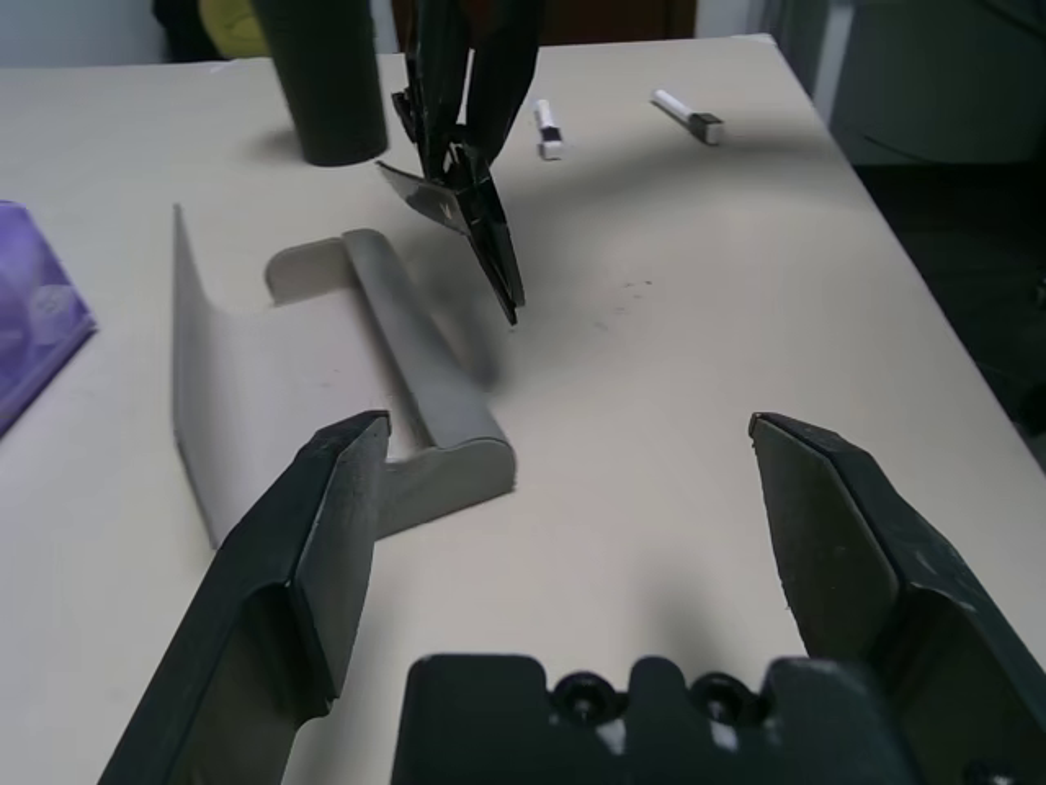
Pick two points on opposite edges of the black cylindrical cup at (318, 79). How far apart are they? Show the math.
Real size: about 6.3 cm
Edges: (281, 85), (378, 72)
Apparent size = sqrt((378 - 281)^2 + (85 - 72)^2) = 98 px
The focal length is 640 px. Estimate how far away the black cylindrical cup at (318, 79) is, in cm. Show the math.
Depth = focal length * real size / apparent size = 640 * 6.3 / 98 = 41.1 cm
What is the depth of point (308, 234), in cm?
35.7
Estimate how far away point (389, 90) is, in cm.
59.1
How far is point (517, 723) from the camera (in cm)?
5.6
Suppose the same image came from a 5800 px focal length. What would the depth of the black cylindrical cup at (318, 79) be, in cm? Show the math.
Depth = focal length * real size / apparent size = 5800 * 6.3 / 98 = 372.9 cm
